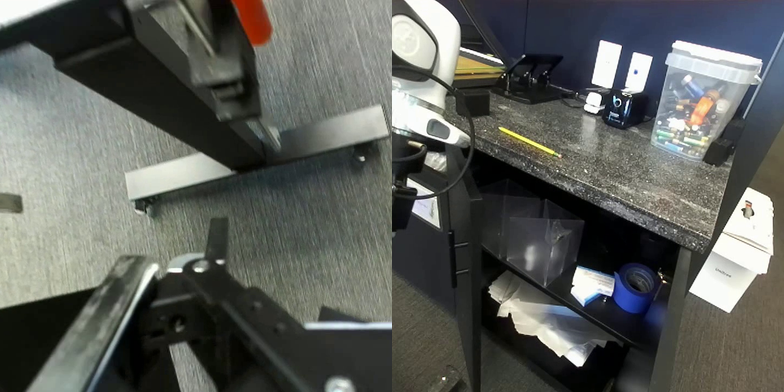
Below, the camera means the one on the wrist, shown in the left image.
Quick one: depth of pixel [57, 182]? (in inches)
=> 48.2 in
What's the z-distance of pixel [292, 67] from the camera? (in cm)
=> 103.5 cm
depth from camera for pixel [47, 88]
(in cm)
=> 129.2 cm
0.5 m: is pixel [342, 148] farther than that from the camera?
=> yes
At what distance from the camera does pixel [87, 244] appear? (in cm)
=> 116.3 cm
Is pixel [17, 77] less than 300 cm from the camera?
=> yes
